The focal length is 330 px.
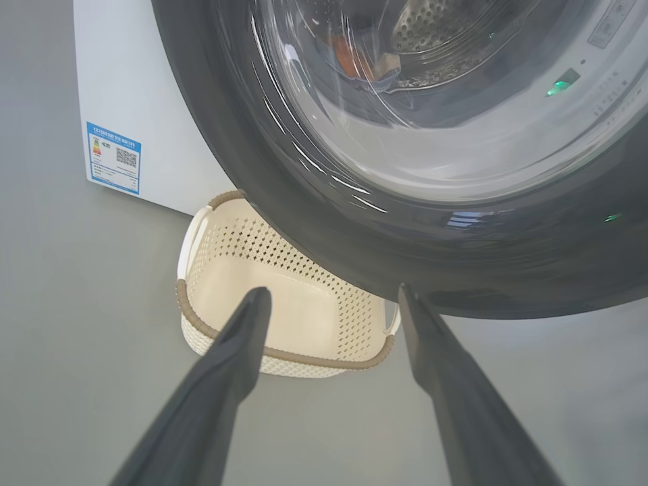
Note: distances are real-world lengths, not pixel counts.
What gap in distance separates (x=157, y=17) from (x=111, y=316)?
326mm

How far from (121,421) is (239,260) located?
0.254 metres

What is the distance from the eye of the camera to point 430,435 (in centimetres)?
49.7

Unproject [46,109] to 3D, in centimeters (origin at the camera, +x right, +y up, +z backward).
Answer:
(-42.7, 20.7, -50.9)

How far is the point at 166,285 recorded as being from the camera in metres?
0.454

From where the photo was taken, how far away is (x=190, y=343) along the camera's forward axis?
39.5cm

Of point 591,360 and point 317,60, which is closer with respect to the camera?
point 317,60

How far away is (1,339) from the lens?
344 millimetres

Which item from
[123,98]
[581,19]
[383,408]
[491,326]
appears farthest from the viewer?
[491,326]

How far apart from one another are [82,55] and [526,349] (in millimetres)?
926

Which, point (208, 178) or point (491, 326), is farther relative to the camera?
point (491, 326)

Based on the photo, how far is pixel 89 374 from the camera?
362 mm

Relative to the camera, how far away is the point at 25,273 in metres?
0.386

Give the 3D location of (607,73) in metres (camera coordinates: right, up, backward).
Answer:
(0.309, 0.185, -0.324)

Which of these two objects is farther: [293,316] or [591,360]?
[591,360]

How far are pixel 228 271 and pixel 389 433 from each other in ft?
1.102

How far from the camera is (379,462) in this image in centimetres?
44.2

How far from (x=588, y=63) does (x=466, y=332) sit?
0.508 m

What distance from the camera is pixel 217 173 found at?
46.4 cm

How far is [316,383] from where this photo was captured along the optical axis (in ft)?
1.540

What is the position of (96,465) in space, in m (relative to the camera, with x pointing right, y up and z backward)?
(-0.219, -0.214, -0.323)

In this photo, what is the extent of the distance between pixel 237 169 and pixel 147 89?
0.521ft

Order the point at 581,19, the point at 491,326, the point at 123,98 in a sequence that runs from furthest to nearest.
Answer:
1. the point at 491,326
2. the point at 123,98
3. the point at 581,19
